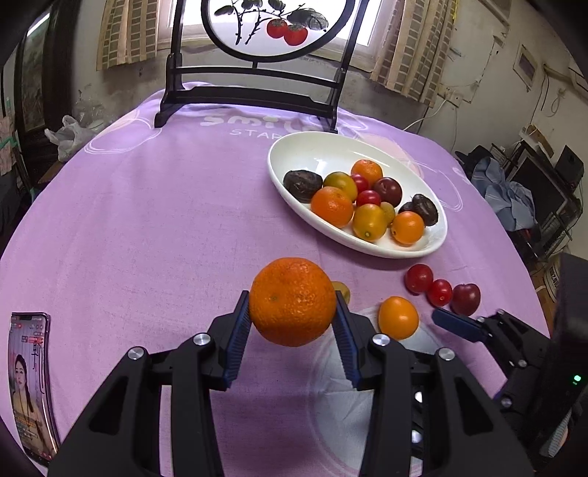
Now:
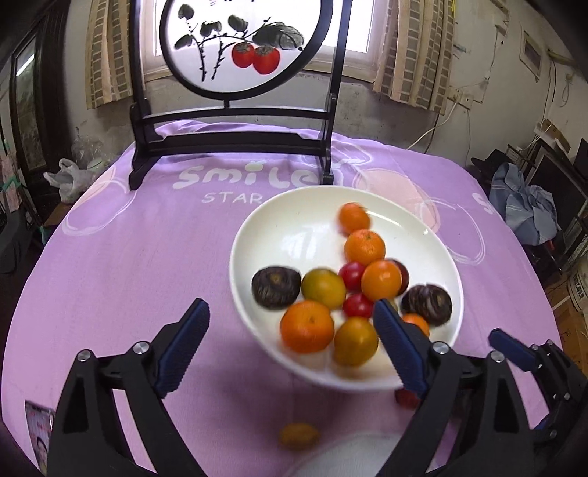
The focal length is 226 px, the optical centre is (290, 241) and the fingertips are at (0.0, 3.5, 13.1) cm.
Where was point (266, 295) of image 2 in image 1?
[297, 185]
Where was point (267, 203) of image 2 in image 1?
[290, 135]
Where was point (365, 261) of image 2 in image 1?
[368, 178]
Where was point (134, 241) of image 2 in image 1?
[168, 155]
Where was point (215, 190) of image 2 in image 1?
[240, 128]
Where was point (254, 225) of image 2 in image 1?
[281, 148]
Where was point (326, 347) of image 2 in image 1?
[345, 228]
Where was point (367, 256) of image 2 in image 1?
[370, 175]
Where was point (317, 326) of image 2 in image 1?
[342, 200]
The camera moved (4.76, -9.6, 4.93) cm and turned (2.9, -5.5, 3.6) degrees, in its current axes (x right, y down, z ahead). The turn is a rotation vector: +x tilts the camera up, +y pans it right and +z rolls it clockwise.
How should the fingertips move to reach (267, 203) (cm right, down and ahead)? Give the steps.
Same point in image 1: (290, 135)
Lens distortion: too large to triangulate
Depth by eye ≈ 26.4 cm
Right of the camera = (x - centre x) · depth / focal length = (267 - 290) · 26.4 / 226 = -2.7 cm
Down from the camera = (y - centre y) · depth / focal length = (203 - 241) · 26.4 / 226 = -4.4 cm
Offset = (right, down, depth) - fingertips = (-2.7, -4.4, 26.4) - (0.0, 3.5, 13.1) = (-2.7, -7.9, 13.3) cm
Would closing now pinch that exact spot? no
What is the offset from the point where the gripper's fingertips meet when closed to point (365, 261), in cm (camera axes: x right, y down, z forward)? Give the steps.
Same point in image 1: (368, 178)
Lens distortion: too large to triangulate
Depth by eye ≈ 22.1 cm
Right of the camera ≈ 7.6 cm
Down from the camera ≈ 2.0 cm
Offset = (right, down, depth) - fingertips = (7.6, 2.0, 22.1) - (0.0, 3.5, 13.1) = (7.6, -1.5, 9.0) cm
Would closing now pinch that exact spot? no
